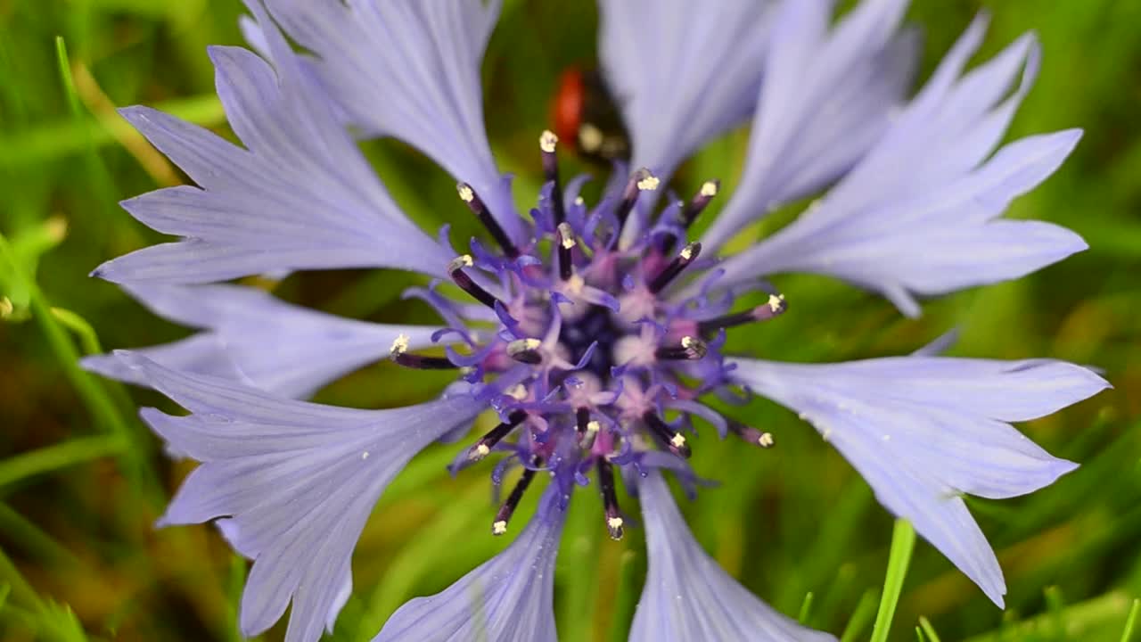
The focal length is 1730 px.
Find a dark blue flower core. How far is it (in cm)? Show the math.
Pixel: (587, 338)
Edges: (554, 136), (608, 530)
Size in the image = sqrt((608 - 554)^2 + (530 - 136)^2) = 398 px
True size: about 1.6 cm
Distance = focal length * true size / size in the image = 1730 * 1.6 / 398 = 7.0 cm
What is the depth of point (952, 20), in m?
0.10
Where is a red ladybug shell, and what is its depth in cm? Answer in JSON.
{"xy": [569, 105], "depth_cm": 8.0}
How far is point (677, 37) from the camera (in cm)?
7.8
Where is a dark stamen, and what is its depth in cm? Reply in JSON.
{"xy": [553, 174], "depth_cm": 7.2}
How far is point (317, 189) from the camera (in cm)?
6.9
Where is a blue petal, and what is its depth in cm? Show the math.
Pixel: (932, 435)
Edges: (734, 377), (1070, 470)
Size in the image = sqrt((1070 - 734)^2 + (470 - 377)^2) = 349 px
True size: about 1.4 cm
Distance = focal length * true size / size in the image = 1730 * 1.4 / 349 = 6.9 cm
